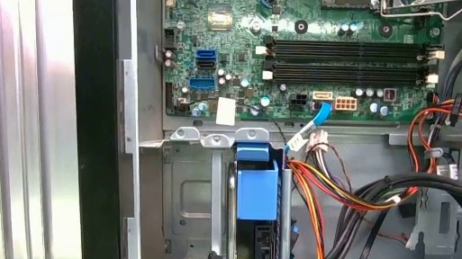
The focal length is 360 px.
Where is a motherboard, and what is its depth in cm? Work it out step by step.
Position in the image: (280, 33)
Edge pixels: (164, 37), (439, 37)
Apparent size = 439 − 164 = 275 px
Real size ≈ 25.0 cm
Depth = focal length × real size / apparent size = 360 × 25.0 / 275 = 32.7 cm
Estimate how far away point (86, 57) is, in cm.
16.4
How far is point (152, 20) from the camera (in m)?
0.289
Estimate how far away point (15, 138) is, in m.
0.347
